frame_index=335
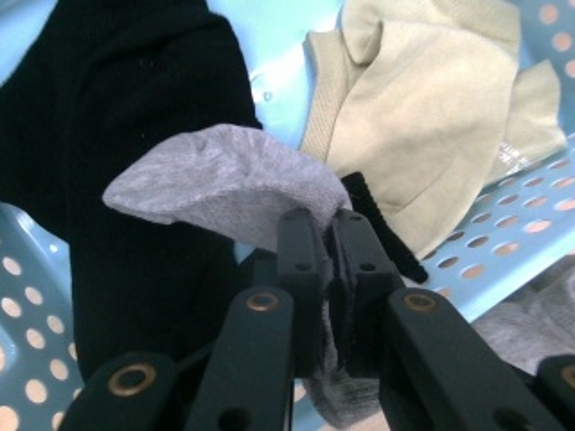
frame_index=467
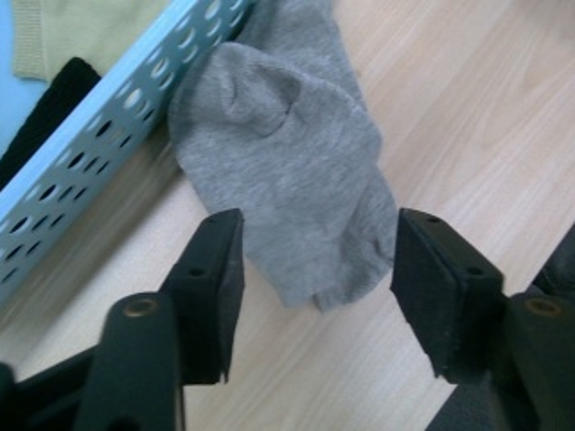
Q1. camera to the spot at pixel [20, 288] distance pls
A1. about 18.7 cm

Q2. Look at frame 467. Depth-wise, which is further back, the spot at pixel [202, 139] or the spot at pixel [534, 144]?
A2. the spot at pixel [534, 144]

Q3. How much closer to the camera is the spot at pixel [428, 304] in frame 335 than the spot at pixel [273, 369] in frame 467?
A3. 13.0 cm

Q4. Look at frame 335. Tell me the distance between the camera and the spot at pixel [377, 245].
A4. about 9.1 cm

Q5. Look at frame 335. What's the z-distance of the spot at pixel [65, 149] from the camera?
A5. about 16.3 cm

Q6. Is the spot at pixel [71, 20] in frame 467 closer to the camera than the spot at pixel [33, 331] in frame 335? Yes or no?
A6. no

